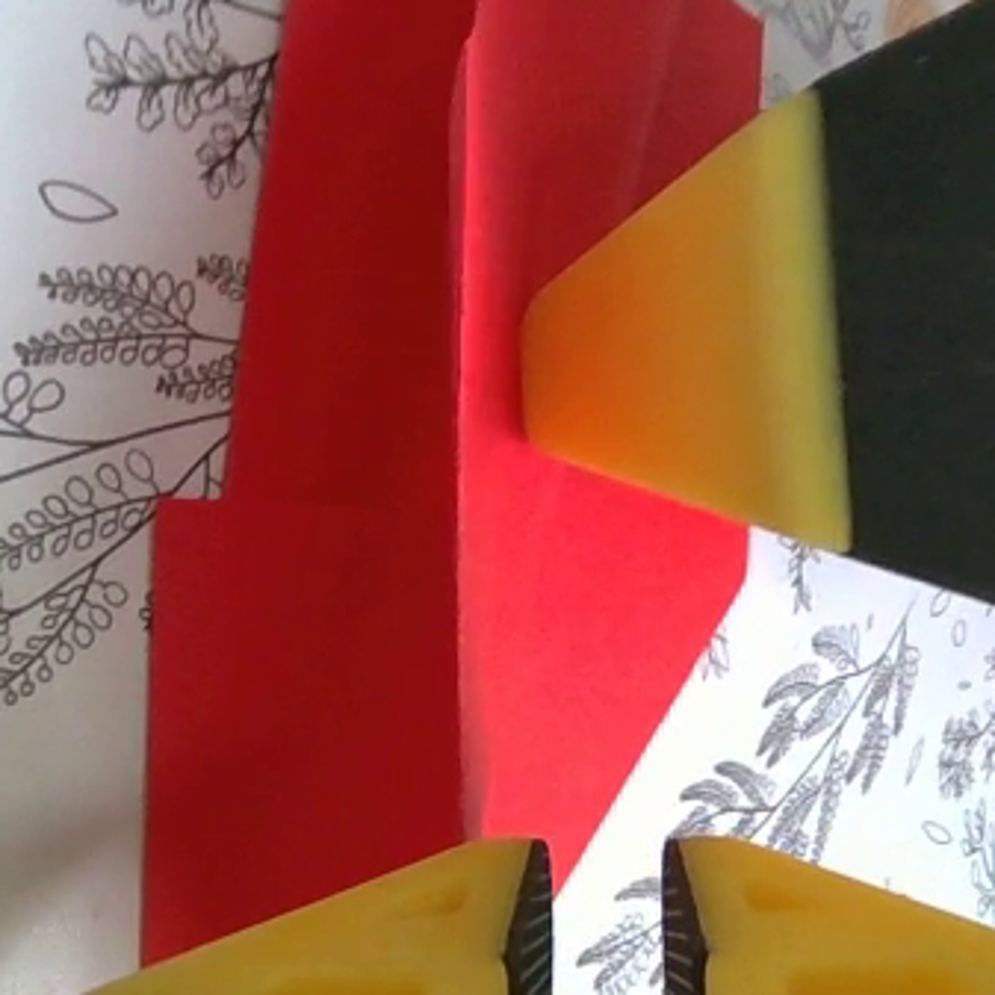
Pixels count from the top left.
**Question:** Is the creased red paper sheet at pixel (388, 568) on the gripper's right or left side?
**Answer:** left

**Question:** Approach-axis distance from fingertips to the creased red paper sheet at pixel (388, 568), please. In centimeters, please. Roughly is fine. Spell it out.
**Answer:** four centimetres

